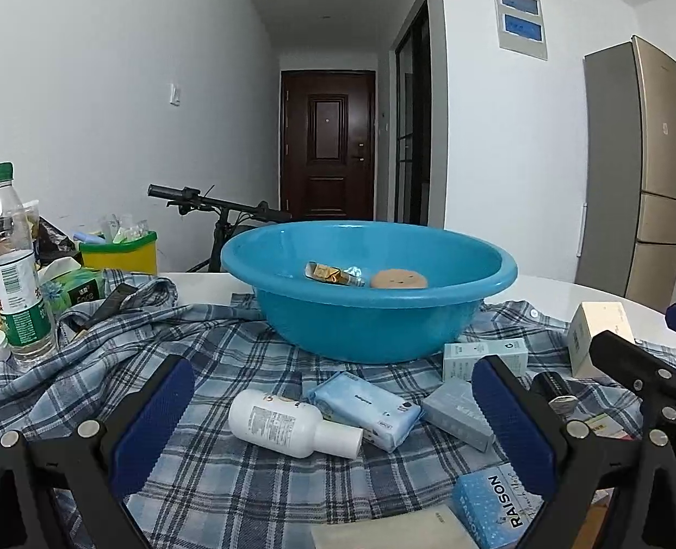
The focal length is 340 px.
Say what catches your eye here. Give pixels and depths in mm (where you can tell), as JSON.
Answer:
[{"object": "blue tissue pack", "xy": [367, 410], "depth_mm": 229}, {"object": "blue basin", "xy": [367, 323], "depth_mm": 271}, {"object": "water bottle", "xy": [14, 274]}, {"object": "round brown biscuit", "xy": [398, 279], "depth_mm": 458}, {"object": "plaid shirt", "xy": [226, 355], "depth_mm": 321}, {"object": "bicycle handlebar", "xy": [204, 203], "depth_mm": 889}]

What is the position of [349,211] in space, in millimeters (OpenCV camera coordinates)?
(149, -821, 4292)

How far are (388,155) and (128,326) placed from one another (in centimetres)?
335.4

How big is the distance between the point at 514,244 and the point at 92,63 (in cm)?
202.2

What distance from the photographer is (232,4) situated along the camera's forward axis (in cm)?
162.7

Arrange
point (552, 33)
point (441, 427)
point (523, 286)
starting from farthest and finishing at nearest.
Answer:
point (552, 33)
point (523, 286)
point (441, 427)

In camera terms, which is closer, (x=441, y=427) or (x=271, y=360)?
(x=441, y=427)

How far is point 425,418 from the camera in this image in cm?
23.8

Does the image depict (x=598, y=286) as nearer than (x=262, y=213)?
No

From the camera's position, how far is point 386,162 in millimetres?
3426

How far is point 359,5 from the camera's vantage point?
7.437 ft

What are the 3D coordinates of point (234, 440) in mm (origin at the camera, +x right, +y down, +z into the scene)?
(-76, 124, 217)

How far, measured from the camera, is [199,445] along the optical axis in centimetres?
20.8

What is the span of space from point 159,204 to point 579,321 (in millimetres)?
1360

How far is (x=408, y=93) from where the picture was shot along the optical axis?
2.542m

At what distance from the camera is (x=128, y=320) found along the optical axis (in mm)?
282

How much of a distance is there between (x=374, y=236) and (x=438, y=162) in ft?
4.368

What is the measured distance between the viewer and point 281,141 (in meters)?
3.992
